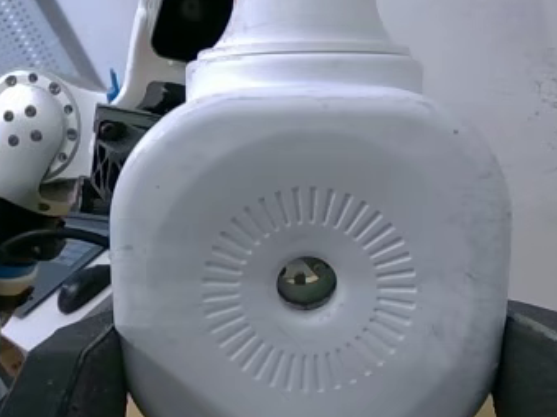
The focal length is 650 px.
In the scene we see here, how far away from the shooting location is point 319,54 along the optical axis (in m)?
0.088

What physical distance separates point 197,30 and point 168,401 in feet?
0.570

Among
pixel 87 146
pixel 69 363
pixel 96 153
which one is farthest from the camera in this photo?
pixel 87 146

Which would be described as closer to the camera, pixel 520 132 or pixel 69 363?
pixel 69 363

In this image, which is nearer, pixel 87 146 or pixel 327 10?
pixel 327 10

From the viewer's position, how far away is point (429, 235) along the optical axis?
0.286 ft

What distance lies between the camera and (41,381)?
0.244ft

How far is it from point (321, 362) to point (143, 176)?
3.5 centimetres

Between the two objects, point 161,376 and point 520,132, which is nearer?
point 161,376

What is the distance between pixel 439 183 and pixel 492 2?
25.4 cm

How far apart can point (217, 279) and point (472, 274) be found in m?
0.035

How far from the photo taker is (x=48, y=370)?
7.7 centimetres

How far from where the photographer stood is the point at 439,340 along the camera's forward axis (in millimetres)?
88

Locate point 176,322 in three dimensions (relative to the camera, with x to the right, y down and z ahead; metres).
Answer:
(-0.014, 0.016, 0.089)

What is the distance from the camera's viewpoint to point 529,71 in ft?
1.015

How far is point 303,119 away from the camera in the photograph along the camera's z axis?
0.275 feet

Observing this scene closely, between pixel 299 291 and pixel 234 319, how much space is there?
10mm

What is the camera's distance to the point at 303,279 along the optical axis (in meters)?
0.092

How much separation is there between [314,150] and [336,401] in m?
0.035

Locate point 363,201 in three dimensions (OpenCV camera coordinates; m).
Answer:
(0.012, -0.001, 0.087)

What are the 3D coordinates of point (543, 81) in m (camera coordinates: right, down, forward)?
(0.123, -0.059, 0.305)

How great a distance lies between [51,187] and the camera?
1.060 ft

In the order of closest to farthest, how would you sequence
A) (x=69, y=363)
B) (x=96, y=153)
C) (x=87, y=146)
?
1. (x=69, y=363)
2. (x=96, y=153)
3. (x=87, y=146)
